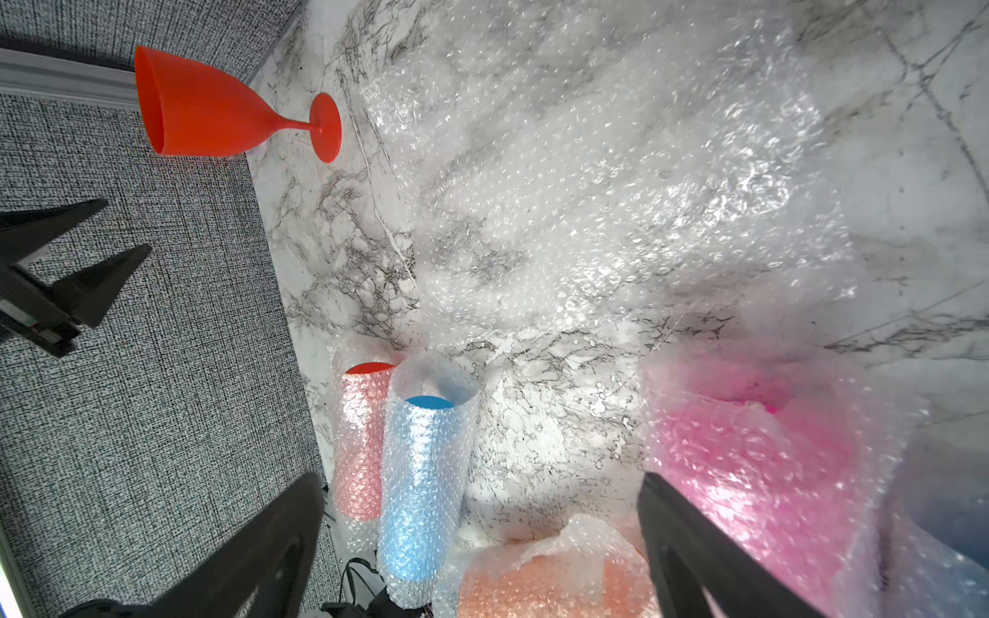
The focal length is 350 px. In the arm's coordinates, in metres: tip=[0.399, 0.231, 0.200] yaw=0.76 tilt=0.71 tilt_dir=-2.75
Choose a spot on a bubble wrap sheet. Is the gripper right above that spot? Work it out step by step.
Bubble wrap sheet: at (602, 136)
Going straight down, the gripper lands at: (656, 329)
Error right in the image ~ -0.045 m
Error up in the image ~ 0.120 m
Image right, in the arm's axes = (cos(yaw), sin(yaw)) = (cos(0.76), sin(0.76)) = (0.725, 0.689)
Image up, in the arm's axes = (-sin(yaw), cos(yaw)) = (-0.689, 0.725)
Move = error right * image right + error up * image up = -0.045 * (0.725, 0.689) + 0.120 * (-0.689, 0.725) = (-0.115, 0.056) m
Goal = tip + move = (0.399, 0.231) + (-0.115, 0.056) = (0.284, 0.287) m
Distance to move = sqrt((-0.115)**2 + 0.056**2) = 0.128 m
Lined up (within 0.02 m)? 0.128 >= 0.02, so no
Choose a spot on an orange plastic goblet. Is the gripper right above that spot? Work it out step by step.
Orange plastic goblet: at (207, 117)
Going straight down, the gripper lands at: (656, 329)
Error right in the image ~ -0.363 m
Error up in the image ~ 0.152 m
Image right, in the arm's axes = (cos(yaw), sin(yaw)) = (cos(0.76), sin(0.76)) = (0.725, 0.689)
Image up, in the arm's axes = (-sin(yaw), cos(yaw)) = (-0.689, 0.725)
Move = error right * image right + error up * image up = -0.363 * (0.725, 0.689) + 0.152 * (-0.689, 0.725) = (-0.368, -0.140) m
Goal = tip + move = (0.399, 0.231) + (-0.368, -0.140) = (0.031, 0.091) m
Distance to move = sqrt((-0.368)**2 + (-0.140)**2) = 0.394 m
Lined up (within 0.02 m)? 0.394 >= 0.02, so no
